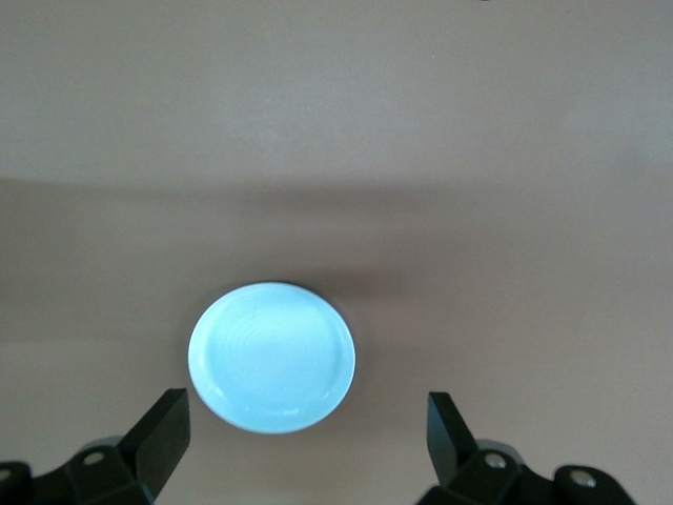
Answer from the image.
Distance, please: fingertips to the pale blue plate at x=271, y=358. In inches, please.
12.2

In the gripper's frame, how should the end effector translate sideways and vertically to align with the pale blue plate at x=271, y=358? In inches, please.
left 2.5, down 3.6

